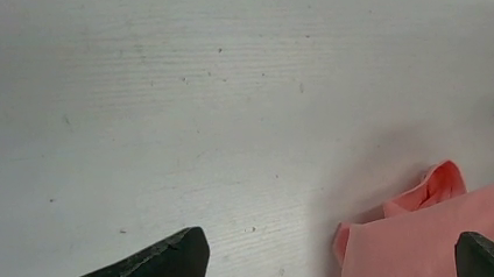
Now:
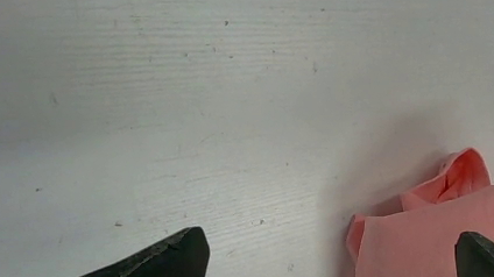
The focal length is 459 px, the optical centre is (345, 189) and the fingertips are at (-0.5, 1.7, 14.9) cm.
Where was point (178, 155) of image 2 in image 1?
[177, 169]
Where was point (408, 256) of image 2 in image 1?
[388, 260]
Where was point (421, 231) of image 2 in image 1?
[399, 236]
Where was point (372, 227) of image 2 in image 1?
[356, 234]
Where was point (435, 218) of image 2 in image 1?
[412, 224]
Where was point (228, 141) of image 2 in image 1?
[222, 156]
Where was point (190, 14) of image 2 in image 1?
[187, 43]
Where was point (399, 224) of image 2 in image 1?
[380, 230]
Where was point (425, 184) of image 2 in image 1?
[406, 193]
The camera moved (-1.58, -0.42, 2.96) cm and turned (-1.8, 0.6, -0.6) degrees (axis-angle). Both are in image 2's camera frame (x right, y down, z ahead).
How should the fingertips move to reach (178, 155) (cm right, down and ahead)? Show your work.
Match in image 1: (177, 169)
Lens distortion: small
Without the rotation = (177, 169) rotated by (1.8, -0.6, 0.6) degrees = (171, 153)
Disparity in x = 171 - 178 = -7 px, too small to triangulate
Depth ≈ 29.5 cm
Right of the camera = (x - centre x) × depth / focal length = (178 - 345) × 29.5 / 459 = -10.7 cm
Down from the camera = (y - centre y) × depth / focal length = (155 - 189) × 29.5 / 459 = -2.2 cm
Offset = (right, down, depth) - fingertips = (-10.7, -2.2, 29.5) - (-0.5, 1.7, 14.9) = (-10.2, -3.9, 14.6) cm
Would the fingertips close on that exact spot? no
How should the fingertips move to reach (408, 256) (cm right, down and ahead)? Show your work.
Match in image 1: (388, 260)
Lens distortion: small
Without the rotation = (388, 260) rotated by (1.8, -0.6, 0.6) degrees = (382, 246)
Disparity in x = 382 - 408 = -26 px
Pixels from centre = 382 - 345 = 37 px
Depth = (focal length × move right - pixels from centre × move ahead) / disparity = (459 × (-1.58) - 37 × 2.96) / (-26) = (-725.22 - 109.52) / (-26) = -834.74 / (-26) = 32.1 cm
Right of the camera = (x - centre x) × depth / focal length = (408 - 345) × 32.1 / 459 = 4.4 cm
Down from the camera = (y - centre y) × depth / focal length = (256 - 189) × 32.1 / 459 = 4.7 cm
Offset = (right, down, depth) - fingertips = (4.4, 4.7, 32.1) - (-0.5, 1.7, 14.9) = (4.9, 3.0, 17.2) cm
Would the fingertips close on that exact spot? no
